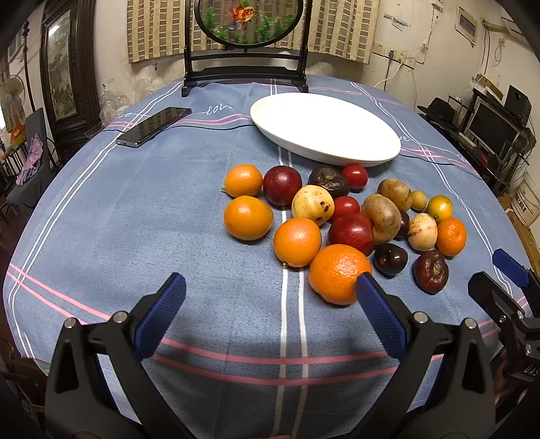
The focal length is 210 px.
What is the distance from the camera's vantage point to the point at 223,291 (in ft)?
0.473

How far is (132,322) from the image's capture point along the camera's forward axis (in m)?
0.061

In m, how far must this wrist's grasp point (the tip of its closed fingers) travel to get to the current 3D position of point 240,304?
0.037

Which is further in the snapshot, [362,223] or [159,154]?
[159,154]

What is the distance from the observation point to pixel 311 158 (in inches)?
9.82

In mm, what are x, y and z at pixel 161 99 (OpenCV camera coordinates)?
(-283, -300, 427)

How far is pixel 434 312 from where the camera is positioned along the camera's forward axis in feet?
0.421

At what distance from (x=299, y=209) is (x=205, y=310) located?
11.3 cm

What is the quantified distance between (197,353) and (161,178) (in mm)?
201

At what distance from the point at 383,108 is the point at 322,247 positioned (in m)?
0.525

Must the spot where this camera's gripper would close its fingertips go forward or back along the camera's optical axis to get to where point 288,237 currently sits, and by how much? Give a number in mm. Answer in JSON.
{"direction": "forward", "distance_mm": 20}

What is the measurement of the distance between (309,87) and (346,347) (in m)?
0.641

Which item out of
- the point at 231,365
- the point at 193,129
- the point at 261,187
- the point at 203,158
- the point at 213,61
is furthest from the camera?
the point at 213,61

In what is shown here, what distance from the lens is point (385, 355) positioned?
0.104m

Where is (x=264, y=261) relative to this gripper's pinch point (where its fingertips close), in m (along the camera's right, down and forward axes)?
(-0.004, 0.003, 0.034)

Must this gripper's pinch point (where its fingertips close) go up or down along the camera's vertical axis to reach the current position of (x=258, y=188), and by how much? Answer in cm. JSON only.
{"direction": "up", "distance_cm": 6.0}

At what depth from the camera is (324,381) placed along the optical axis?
95mm

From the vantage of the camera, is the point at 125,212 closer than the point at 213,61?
Yes

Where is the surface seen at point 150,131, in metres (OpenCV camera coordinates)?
(-0.212, -0.147, 0.302)

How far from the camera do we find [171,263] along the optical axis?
0.514ft

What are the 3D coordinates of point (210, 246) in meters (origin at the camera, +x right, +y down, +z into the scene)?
(-0.050, 0.027, 0.170)

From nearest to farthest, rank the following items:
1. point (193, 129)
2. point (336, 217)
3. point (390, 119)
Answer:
point (336, 217) → point (193, 129) → point (390, 119)

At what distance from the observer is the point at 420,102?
103.2 centimetres

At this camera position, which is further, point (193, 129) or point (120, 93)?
point (120, 93)

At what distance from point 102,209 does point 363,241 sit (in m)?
0.277

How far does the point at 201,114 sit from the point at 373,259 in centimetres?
38.0

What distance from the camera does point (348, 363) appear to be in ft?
0.337
